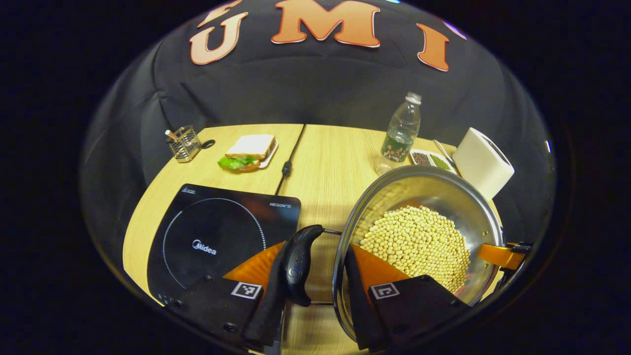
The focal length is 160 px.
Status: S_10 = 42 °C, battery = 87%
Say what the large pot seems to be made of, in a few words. Shiny metal, likely stainless steel.
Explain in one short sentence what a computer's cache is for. A cache keeps frequently used data close at hand so the computer can get it faster.
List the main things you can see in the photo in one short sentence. I can see a metal pot of pale round beans, a black cooktop, a sandwich, a clear bottle, a small metal mesh holder and a white boxy object on a table.
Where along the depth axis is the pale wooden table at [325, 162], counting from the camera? The distance from the camera to the pale wooden table at [325, 162] is 37.4 centimetres.
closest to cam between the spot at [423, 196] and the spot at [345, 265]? Comparing the spot at [423, 196] with the spot at [345, 265], the nearer to the camera is the spot at [345, 265].
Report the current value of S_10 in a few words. S_10 is 42 °C.
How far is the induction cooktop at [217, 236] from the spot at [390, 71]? The 3D distance between the induction cooktop at [217, 236] and the spot at [390, 71] comes to 63.9 centimetres.
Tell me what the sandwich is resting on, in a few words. On the table.
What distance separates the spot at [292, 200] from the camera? From the viewpoint of this photo, the spot at [292, 200] is 23.9 centimetres away.
